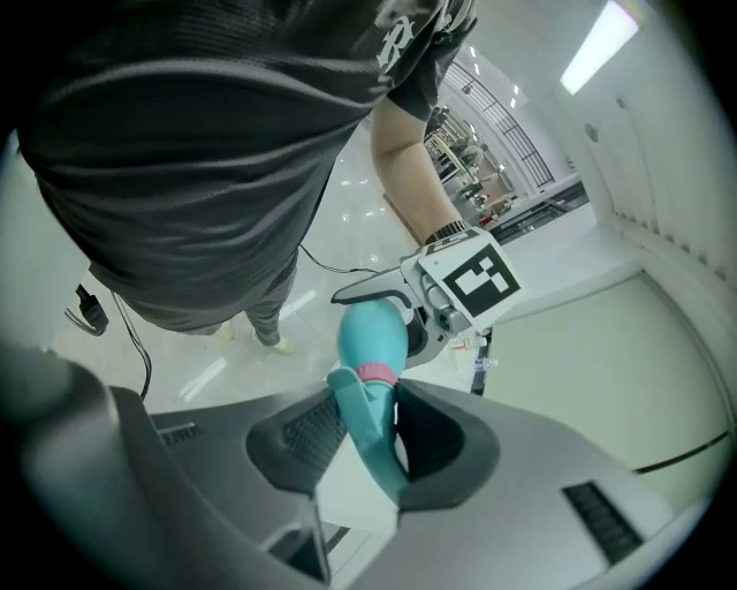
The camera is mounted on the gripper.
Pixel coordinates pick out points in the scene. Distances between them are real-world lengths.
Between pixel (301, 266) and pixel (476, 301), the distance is 1.483 meters.
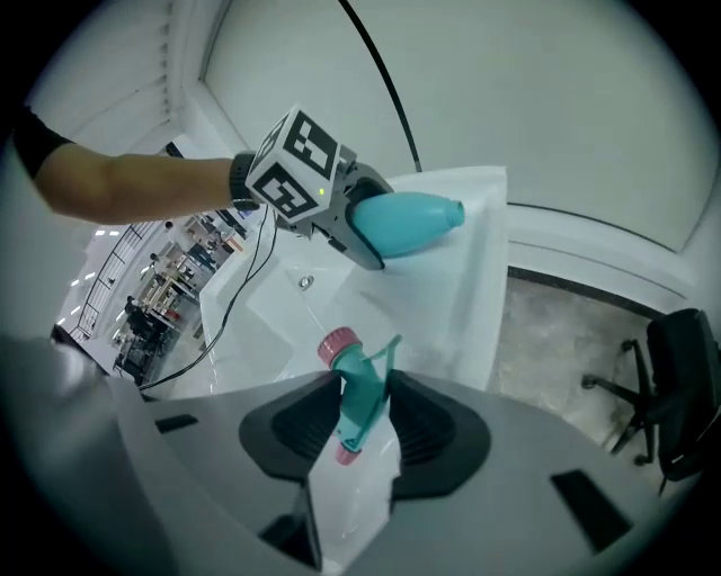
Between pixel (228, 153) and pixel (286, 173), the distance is 2.499 meters.
